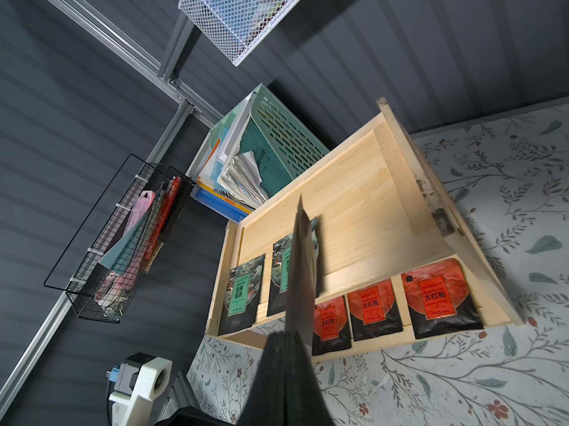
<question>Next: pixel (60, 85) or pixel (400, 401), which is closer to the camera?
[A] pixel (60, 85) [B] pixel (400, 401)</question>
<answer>[B] pixel (400, 401)</answer>
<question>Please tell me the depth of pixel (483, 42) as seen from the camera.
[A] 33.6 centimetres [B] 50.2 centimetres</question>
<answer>[A] 33.6 centimetres</answer>
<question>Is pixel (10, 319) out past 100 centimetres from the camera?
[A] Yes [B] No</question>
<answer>[B] No</answer>
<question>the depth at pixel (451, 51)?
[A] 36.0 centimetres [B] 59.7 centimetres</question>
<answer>[A] 36.0 centimetres</answer>
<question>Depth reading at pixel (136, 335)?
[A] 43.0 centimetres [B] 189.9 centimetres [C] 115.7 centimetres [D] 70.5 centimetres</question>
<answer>[D] 70.5 centimetres</answer>
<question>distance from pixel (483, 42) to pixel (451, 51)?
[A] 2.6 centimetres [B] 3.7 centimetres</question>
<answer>[B] 3.7 centimetres</answer>
